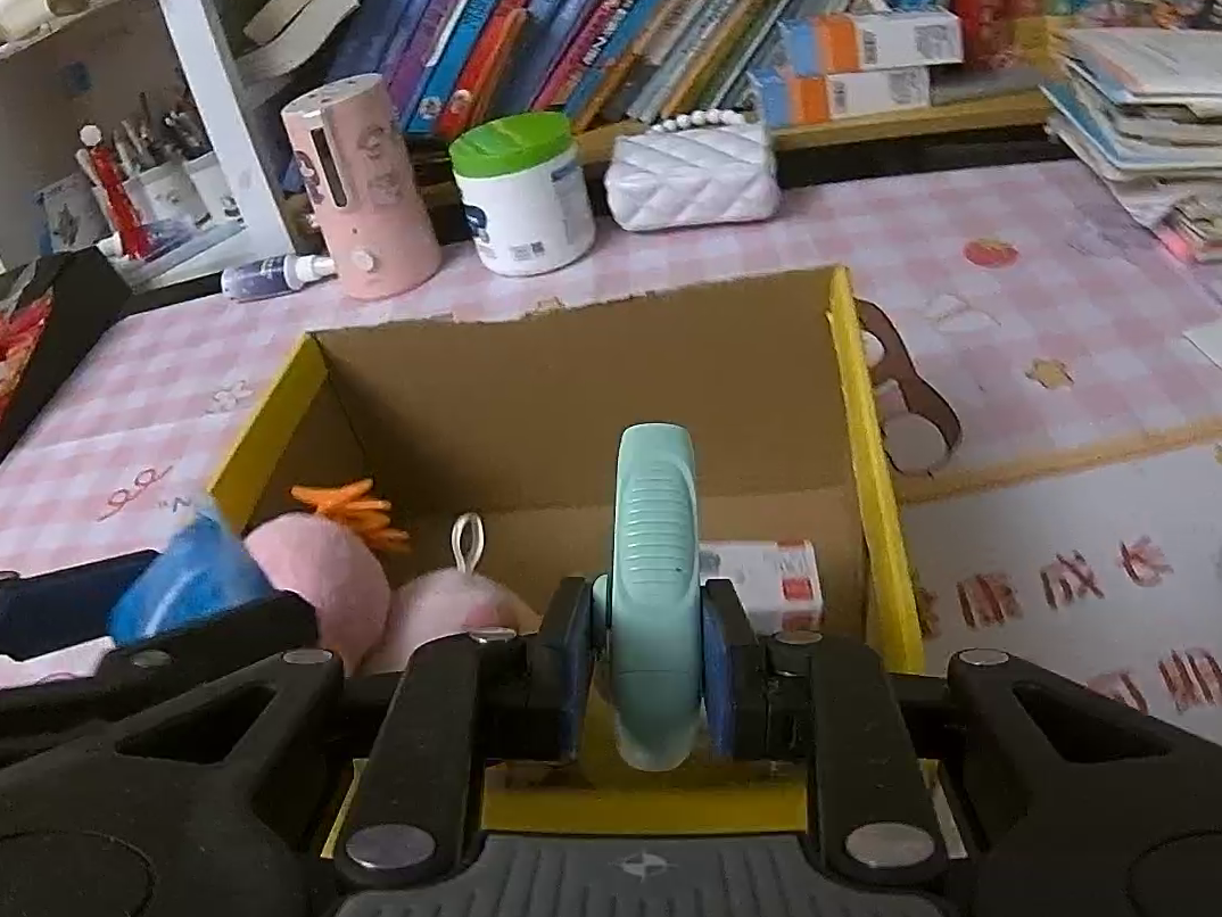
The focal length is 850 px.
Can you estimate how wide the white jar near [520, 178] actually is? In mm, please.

Looks like 89mm.

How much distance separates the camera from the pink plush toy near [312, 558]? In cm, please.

Depth: 26.7cm.

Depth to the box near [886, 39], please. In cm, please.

That's 63.3cm.

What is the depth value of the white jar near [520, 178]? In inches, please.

The white jar near [520, 178] sits about 22.9in away.

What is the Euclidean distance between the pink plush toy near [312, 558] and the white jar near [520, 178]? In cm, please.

Straight line: 37.8cm.

